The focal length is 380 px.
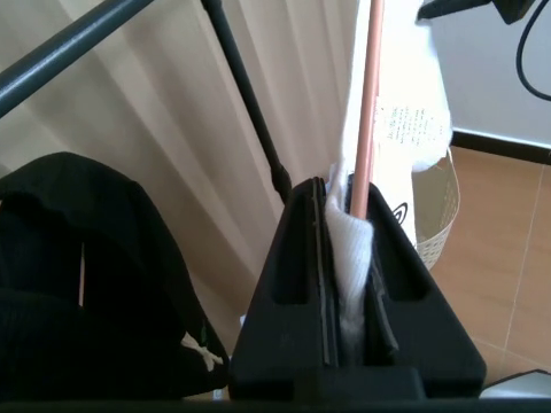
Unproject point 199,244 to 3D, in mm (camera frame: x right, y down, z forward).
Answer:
(-197, 102, 1001)

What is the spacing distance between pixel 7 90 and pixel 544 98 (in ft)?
4.925

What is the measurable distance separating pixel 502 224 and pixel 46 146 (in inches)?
55.16

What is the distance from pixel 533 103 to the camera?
1271 mm

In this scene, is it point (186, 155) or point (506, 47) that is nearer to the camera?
point (186, 155)

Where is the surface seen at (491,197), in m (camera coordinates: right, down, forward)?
(0.853, -0.034, 1.388)

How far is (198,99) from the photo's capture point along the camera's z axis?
835 mm

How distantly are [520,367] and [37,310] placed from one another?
1.210 meters

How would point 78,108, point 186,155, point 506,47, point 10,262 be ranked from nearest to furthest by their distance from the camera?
point 10,262
point 78,108
point 186,155
point 506,47

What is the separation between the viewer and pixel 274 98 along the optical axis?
1036 mm

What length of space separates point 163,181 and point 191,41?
0.300 meters

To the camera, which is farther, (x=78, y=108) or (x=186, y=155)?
(x=186, y=155)

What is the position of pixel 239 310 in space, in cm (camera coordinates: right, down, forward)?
(-11.6, 34.8, 125.4)

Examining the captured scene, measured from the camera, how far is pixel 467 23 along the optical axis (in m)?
1.225

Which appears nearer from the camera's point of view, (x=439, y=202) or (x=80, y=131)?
(x=80, y=131)

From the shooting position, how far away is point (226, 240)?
3.572 ft

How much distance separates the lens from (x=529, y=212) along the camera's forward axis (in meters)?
1.297

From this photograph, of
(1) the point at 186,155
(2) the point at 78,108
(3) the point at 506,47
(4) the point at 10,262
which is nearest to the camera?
(4) the point at 10,262

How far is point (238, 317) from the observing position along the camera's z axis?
125.7 centimetres

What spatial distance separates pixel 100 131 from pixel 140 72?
0.132 m

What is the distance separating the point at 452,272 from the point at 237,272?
29.49 inches

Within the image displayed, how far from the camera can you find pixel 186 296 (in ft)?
1.702

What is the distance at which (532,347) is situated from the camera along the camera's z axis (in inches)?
40.70
